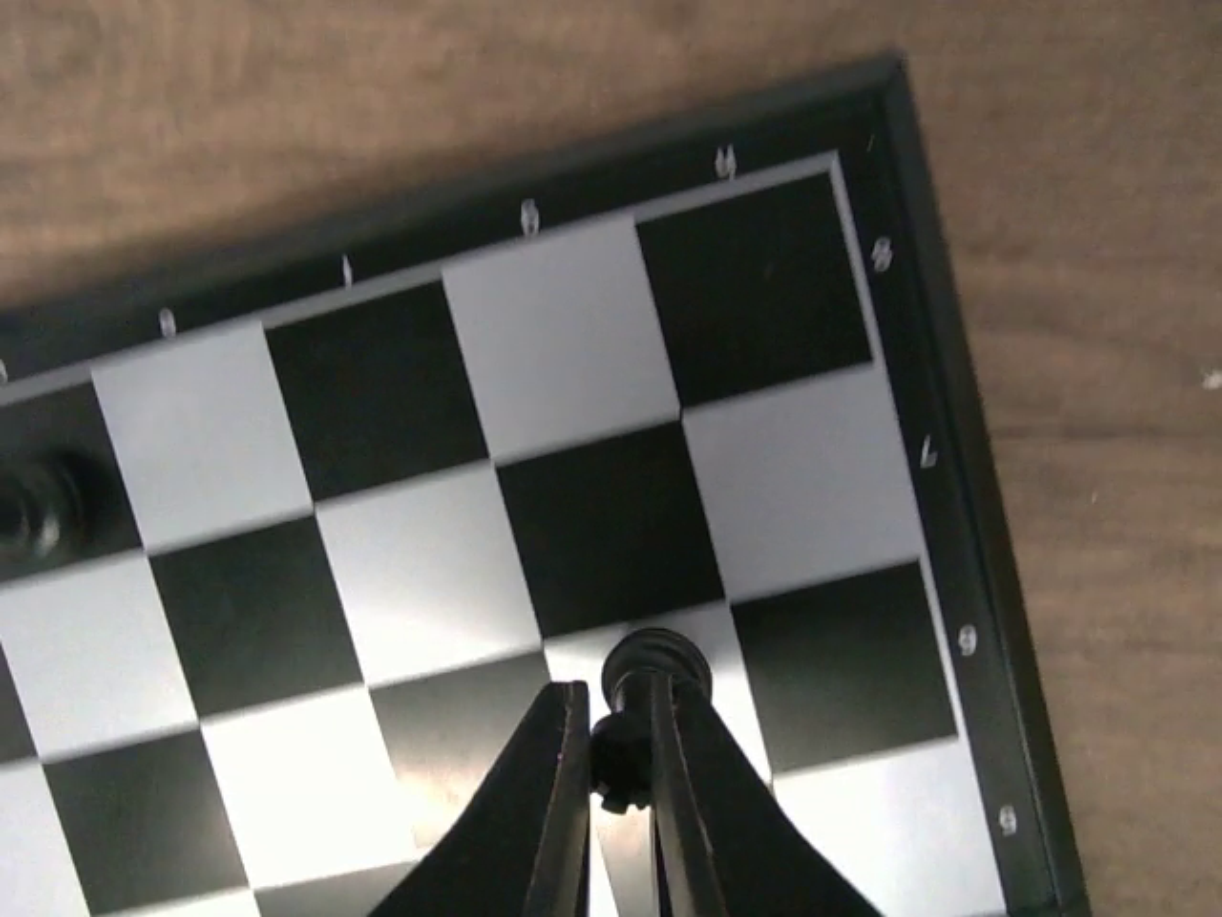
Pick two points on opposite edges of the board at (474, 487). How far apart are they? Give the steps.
True size ≈ 15.4 cm
Opposite edges: (73, 487), (995, 487)
Size in the image = 995 - 73 = 922 px
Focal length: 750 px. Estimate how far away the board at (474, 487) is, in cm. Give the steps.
Depth = focal length · true size / size in the image = 750 · 15.4 / 922 = 12.5 cm
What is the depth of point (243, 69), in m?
0.135
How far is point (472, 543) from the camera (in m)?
0.123
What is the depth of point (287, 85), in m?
0.135
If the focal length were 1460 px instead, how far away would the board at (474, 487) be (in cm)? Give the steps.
Depth = focal length · true size / size in the image = 1460 · 15.4 / 922 = 24.4 cm
